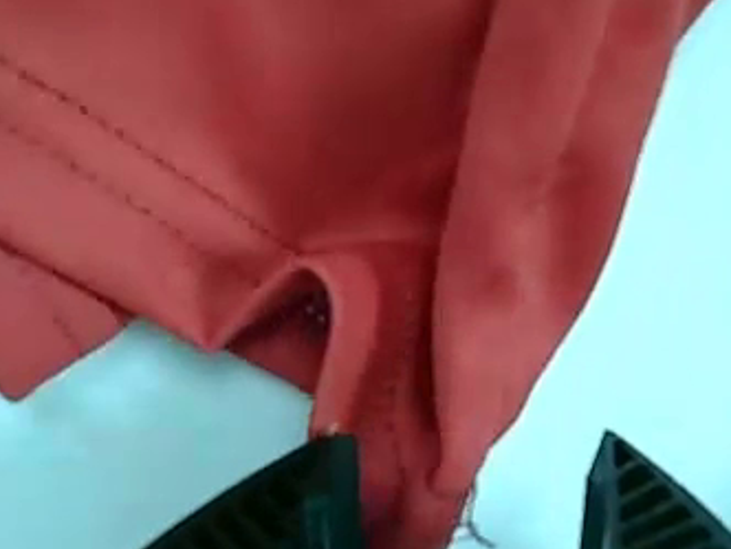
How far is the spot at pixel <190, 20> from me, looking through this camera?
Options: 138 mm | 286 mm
138 mm
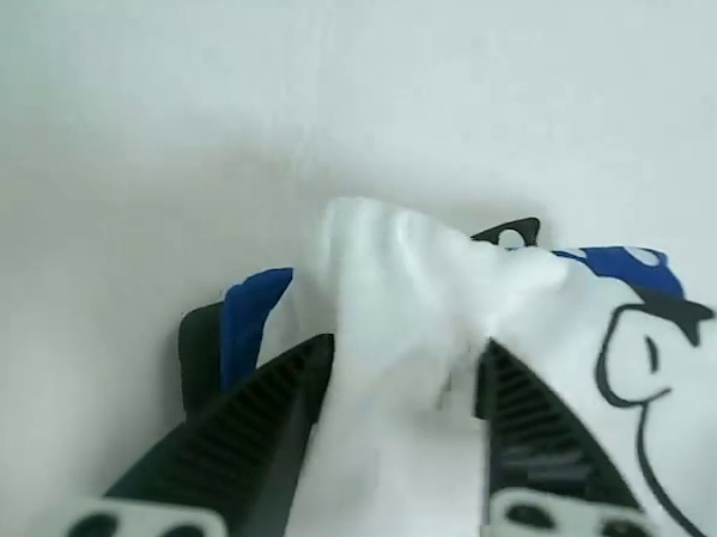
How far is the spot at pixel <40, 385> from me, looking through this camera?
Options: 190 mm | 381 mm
190 mm
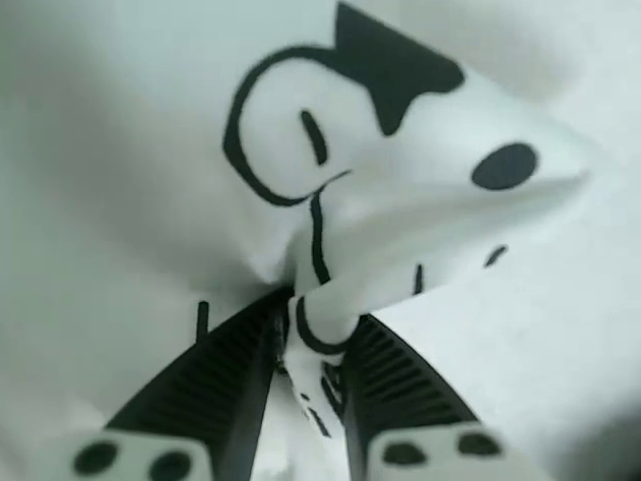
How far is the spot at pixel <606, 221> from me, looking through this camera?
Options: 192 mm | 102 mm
102 mm
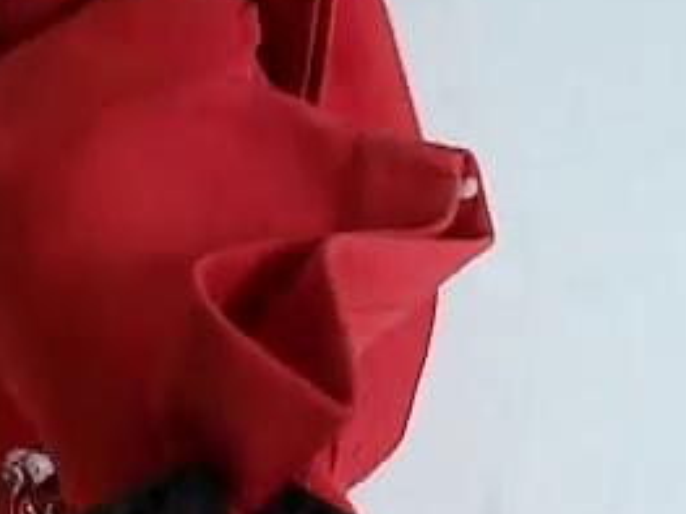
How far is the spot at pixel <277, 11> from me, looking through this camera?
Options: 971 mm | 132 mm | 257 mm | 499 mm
257 mm
